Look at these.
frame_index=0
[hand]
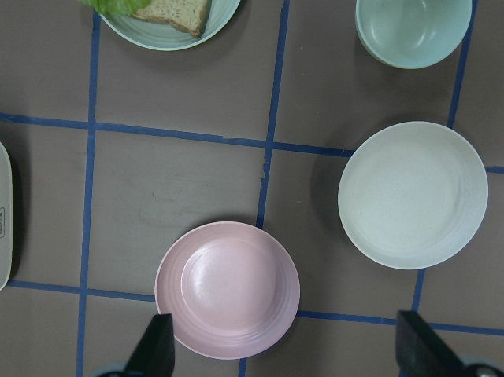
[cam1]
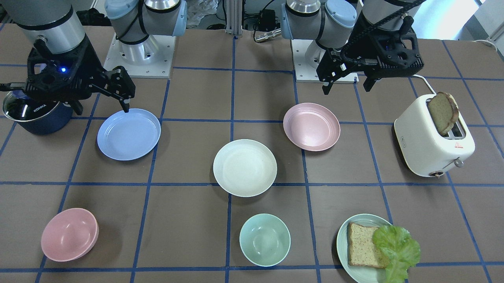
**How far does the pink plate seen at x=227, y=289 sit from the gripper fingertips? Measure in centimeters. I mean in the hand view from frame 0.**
38.6 centimetres

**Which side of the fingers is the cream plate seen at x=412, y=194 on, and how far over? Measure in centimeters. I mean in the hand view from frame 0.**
Right: 20.6 centimetres

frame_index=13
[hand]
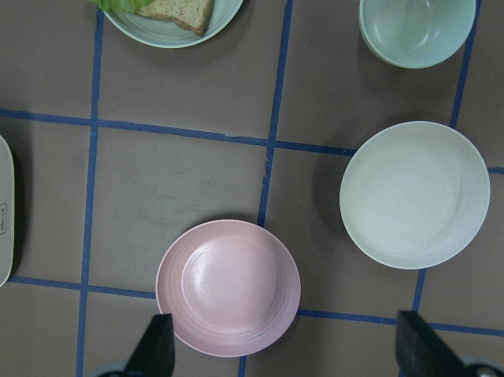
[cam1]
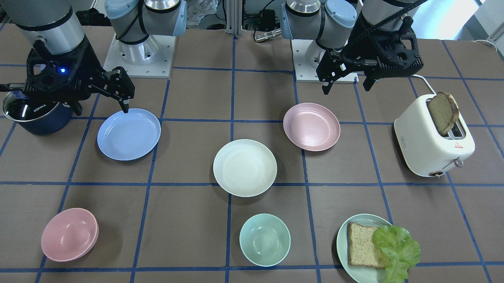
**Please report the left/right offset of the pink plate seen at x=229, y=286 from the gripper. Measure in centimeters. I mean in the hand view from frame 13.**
Left: 5.2 centimetres

